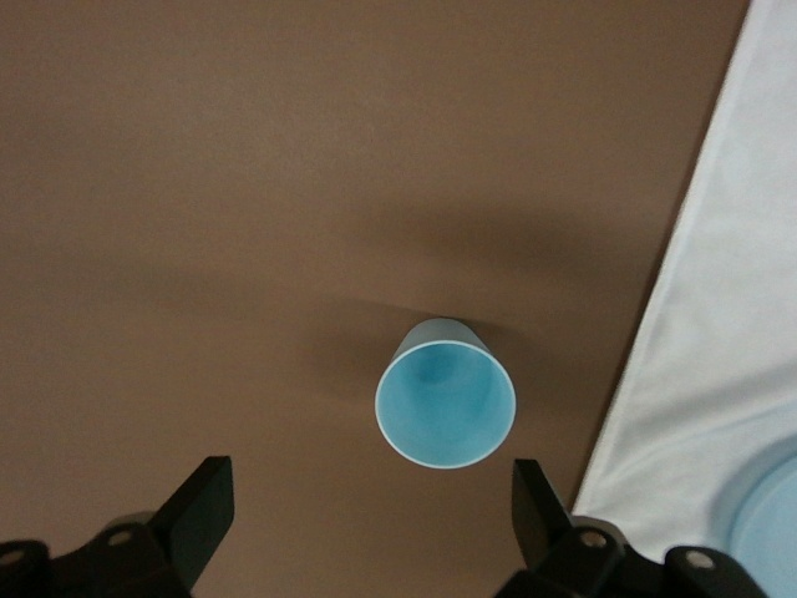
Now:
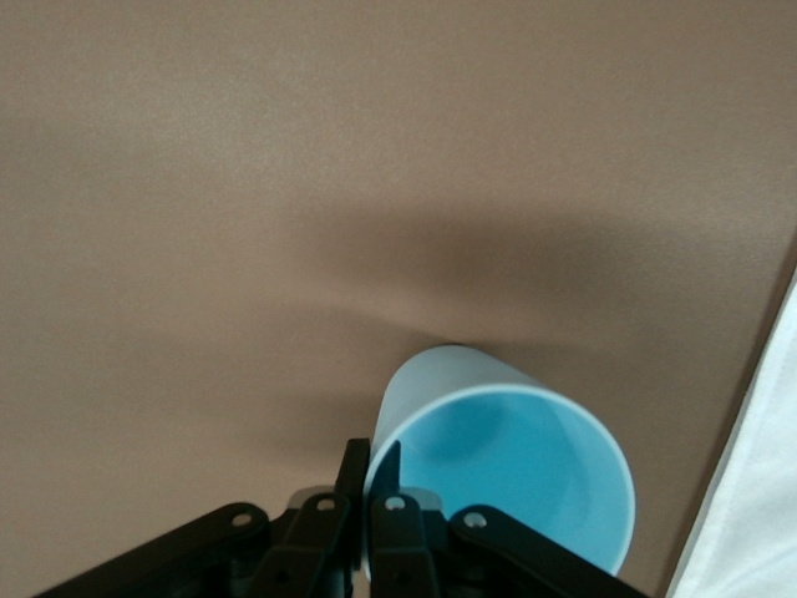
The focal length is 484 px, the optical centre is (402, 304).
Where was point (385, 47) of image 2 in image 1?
[414, 143]
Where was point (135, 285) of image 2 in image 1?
[259, 279]
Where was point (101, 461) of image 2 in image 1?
[231, 387]
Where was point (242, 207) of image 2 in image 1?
[326, 234]
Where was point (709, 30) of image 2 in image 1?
[602, 138]
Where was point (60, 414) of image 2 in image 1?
[208, 357]
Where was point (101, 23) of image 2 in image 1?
[249, 127]
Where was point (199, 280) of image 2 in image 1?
[299, 277]
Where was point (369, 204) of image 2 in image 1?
[402, 234]
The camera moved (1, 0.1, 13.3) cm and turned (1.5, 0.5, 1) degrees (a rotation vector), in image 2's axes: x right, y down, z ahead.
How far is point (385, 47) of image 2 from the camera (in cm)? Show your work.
Match in image 1: (414, 143)
Lens distortion: small
With the camera's turn undone = (414, 143) rotated by (-1.5, -0.5, -1) degrees = (407, 157)
Shift in y = 157 − 47 = 110 px
Pixels from centre = 157 − 304 = -147 px
Depth = (focal length × move down − pixels from centre × move ahead) / shift = (484 × 0.1 − (-147) × 13.3) / 110 = (48.4 − (-1955.1)) / 110 = 2003.5 / 110 = 18.2 cm
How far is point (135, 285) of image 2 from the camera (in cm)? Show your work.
Match in image 1: (259, 279)
Lens distortion: small
With the camera's turn undone = (259, 279) rotated by (-1.5, -0.5, -1) degrees = (254, 294)
Shift in x = 254 − 135 = 119 px
Pixels from centre = 254 − 402 = -148 px
Depth = (focal length × move right − pixels from centre × move ahead) / shift = (484 × 1 − (-148) × 13.3) / 119 = (484 − (-1968.4)) / 119 = 2452.4 / 119 = 20.6 cm
